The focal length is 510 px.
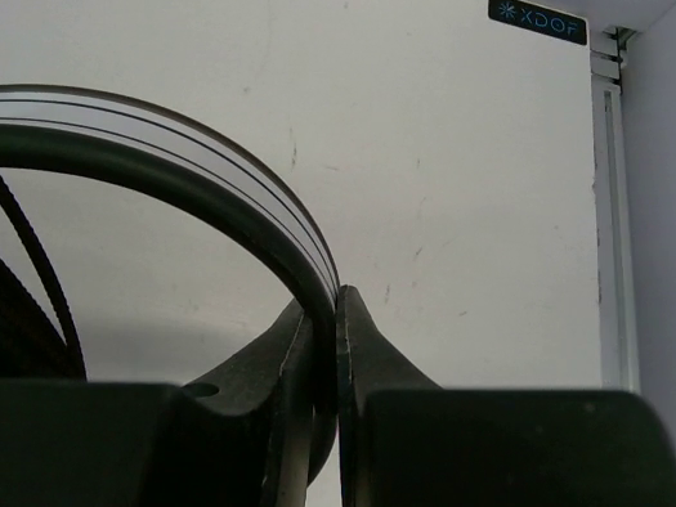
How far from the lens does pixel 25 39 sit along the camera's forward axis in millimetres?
392

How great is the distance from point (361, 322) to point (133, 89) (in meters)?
0.362

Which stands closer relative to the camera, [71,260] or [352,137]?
[71,260]

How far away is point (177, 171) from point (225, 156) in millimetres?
17

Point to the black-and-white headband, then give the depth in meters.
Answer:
(196, 171), 0.101 meters

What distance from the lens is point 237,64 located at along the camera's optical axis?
1.382 ft

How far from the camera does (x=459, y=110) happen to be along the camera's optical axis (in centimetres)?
45.1

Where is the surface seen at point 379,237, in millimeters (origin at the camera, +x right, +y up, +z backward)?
(33, 13, -404)

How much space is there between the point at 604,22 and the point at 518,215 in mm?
264

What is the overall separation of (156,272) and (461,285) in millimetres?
234

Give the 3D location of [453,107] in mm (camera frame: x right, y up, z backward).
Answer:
(105, 132, -451)

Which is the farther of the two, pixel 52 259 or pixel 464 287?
pixel 464 287

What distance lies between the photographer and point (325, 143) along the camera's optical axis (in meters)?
0.417

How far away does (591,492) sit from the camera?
1.20 inches

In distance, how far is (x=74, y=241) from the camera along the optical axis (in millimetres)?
360

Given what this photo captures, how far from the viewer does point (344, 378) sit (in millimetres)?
84

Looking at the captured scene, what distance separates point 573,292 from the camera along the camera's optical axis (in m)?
0.424

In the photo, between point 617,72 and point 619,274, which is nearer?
point 619,274
